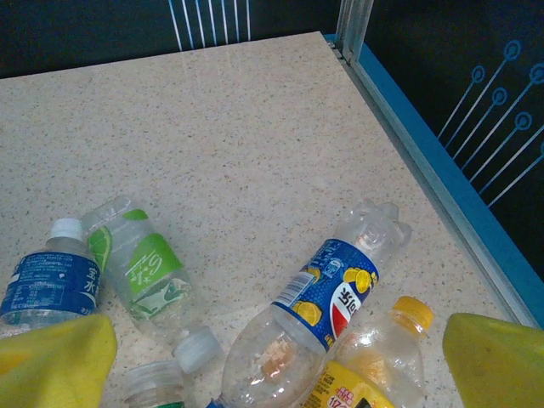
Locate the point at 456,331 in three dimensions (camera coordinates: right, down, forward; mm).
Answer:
(49, 33, 87)

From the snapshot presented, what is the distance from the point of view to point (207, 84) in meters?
0.471

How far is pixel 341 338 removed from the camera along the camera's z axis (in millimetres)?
289

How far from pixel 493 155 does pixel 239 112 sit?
30.2cm

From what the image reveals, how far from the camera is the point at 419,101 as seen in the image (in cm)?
44.9

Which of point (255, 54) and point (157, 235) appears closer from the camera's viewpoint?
point (157, 235)

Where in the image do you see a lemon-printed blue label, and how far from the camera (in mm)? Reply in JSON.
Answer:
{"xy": [327, 306], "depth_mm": 248}

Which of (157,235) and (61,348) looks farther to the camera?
(157,235)

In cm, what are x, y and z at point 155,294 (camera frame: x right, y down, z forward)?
(-9.0, 6.6, 25.1)

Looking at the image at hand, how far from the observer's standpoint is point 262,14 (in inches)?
19.96

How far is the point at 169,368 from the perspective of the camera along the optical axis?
0.794ft

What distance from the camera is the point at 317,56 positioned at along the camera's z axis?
1.671ft

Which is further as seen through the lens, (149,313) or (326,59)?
(326,59)

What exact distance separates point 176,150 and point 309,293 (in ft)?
0.815

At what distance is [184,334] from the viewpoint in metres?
0.251

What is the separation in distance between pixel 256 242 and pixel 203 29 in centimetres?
35.7

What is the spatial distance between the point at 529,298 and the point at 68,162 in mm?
529

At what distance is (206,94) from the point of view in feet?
1.504
